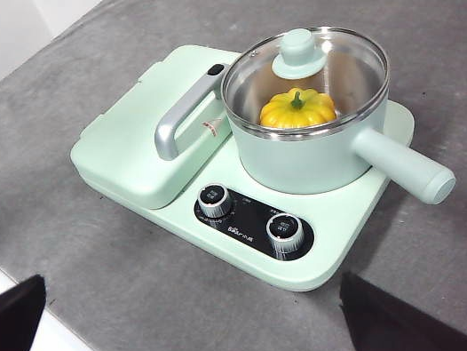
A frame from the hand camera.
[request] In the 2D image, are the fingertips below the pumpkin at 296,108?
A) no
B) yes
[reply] B)
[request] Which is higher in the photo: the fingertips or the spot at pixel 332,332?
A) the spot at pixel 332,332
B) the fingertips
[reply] B)
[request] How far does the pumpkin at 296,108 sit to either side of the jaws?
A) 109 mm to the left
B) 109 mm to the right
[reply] B)
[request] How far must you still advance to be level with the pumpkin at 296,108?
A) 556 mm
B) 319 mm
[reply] B)
